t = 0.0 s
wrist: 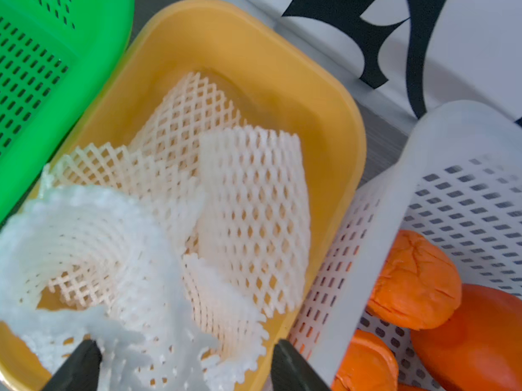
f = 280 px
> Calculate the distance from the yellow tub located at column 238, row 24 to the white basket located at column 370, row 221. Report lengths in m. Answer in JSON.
{"value_m": 0.140}
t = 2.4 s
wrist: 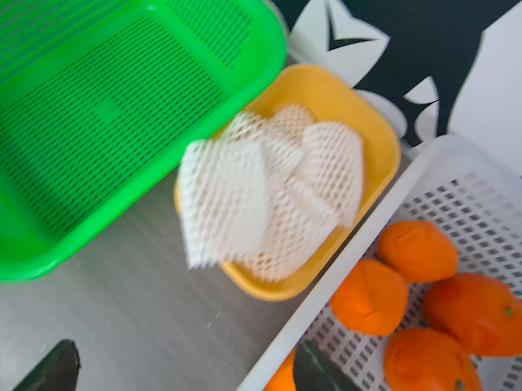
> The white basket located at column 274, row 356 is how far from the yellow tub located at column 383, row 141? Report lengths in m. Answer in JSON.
{"value_m": 0.254}
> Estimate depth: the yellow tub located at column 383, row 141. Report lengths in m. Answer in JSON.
{"value_m": 0.364}
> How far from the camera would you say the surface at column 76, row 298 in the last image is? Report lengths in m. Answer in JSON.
{"value_m": 0.270}
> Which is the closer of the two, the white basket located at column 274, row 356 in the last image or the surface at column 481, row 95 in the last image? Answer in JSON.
{"value": "white basket located at column 274, row 356 in the last image"}
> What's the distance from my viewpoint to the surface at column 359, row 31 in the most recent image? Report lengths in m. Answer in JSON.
{"value_m": 0.410}
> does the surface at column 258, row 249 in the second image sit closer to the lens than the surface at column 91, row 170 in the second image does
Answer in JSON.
{"value": true}
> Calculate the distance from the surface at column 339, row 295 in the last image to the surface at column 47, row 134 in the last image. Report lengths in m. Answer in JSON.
{"value_m": 0.370}
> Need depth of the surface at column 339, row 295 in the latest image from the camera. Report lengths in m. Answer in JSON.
{"value_m": 0.308}
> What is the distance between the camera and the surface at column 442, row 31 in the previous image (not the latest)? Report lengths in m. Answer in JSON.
{"value_m": 0.263}
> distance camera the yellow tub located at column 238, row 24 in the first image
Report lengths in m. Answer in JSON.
{"value_m": 0.190}
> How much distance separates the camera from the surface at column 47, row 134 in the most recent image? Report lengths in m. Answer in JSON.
{"value_m": 0.295}
